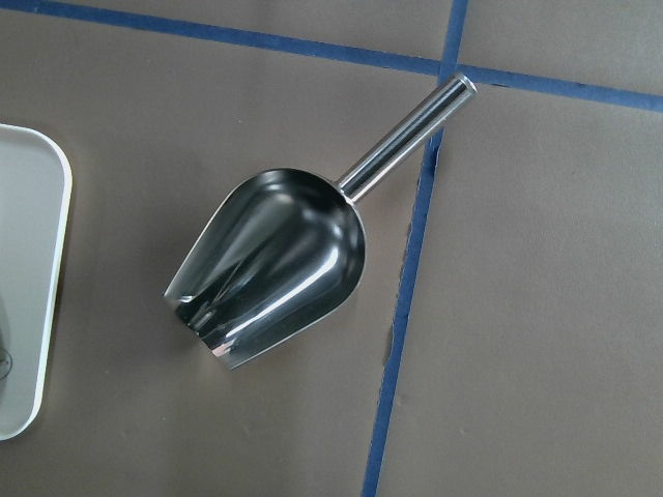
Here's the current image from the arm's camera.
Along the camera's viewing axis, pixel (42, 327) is 13.4in out.
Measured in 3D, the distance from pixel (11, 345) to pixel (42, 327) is 1.1in.
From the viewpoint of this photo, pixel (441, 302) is 13.0in away.
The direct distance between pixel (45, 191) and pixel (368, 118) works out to 9.1in.
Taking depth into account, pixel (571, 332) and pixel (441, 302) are 3.6in apart.
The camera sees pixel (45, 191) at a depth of 13.2in.
